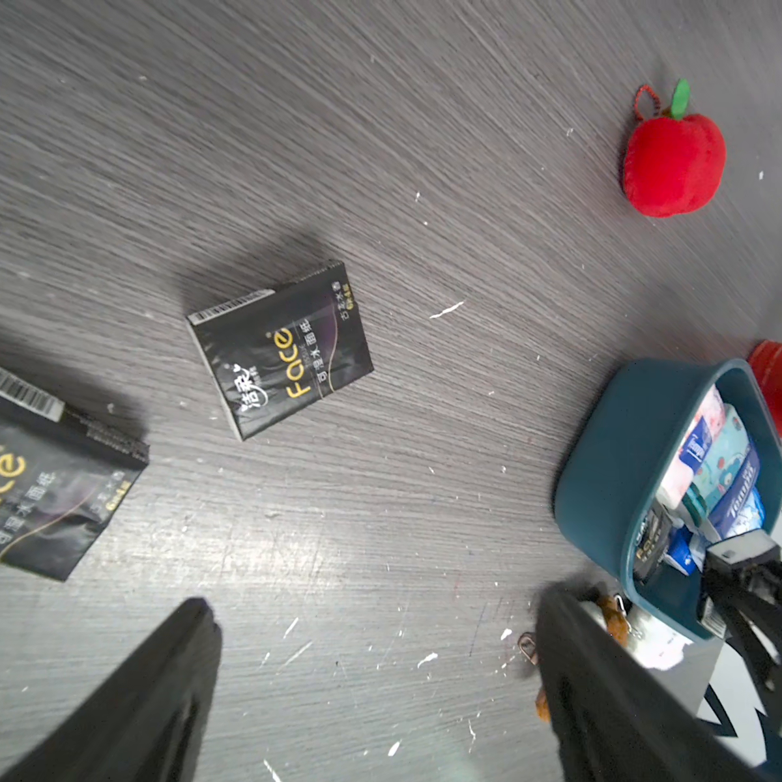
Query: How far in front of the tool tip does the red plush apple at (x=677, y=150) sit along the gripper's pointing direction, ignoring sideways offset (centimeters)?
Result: 22.1
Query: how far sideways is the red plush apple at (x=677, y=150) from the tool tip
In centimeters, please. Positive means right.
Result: +18.1
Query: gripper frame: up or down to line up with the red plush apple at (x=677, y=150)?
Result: up
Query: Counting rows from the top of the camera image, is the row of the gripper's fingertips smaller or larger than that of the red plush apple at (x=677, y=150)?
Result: larger
